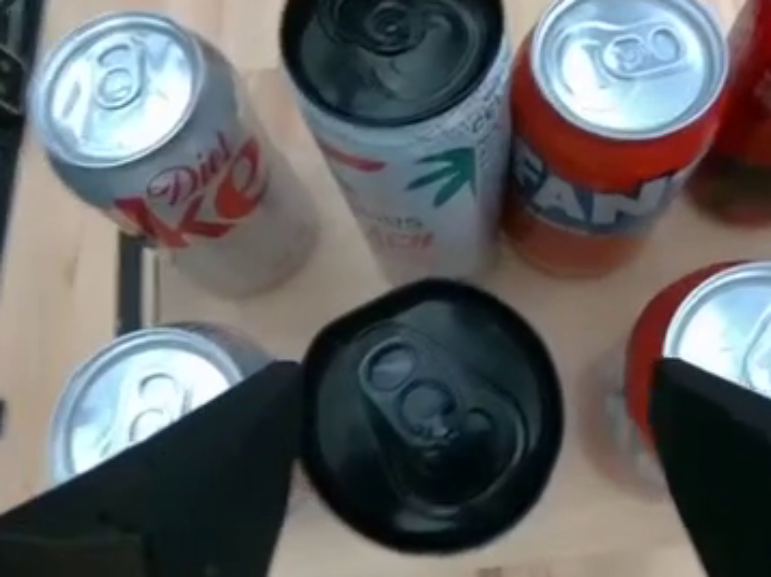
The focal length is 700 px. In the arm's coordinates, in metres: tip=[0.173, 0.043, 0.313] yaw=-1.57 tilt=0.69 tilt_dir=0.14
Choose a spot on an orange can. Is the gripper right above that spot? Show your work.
Orange can: pixel (608, 119)
Spot straight below the gripper: (486, 406)
Gap right in the picture ~ 0.035 m
Gap up in the picture ~ 0.083 m
Picture right, in the arm's axes = (cos(yaw), sin(yaw)) = (cos(-1.57), sin(-1.57)) = (0.001, -1.000)
Picture up, in the arm's axes = (-sin(yaw), cos(yaw)) = (1.000, 0.001)
Move = gap right * picture right + gap up * picture up = 0.035 * (0.001, -1.000) + 0.083 * (1.000, 0.001) = (0.083, -0.035) m
Goal = tip + move = (0.173, 0.043) + (0.083, -0.035) = (0.256, 0.008) m
Distance to move = sqrt(0.083**2 + (-0.035)**2) = 0.090 m
Lined up (within 0.02 m)? 0.090 >= 0.02, so no
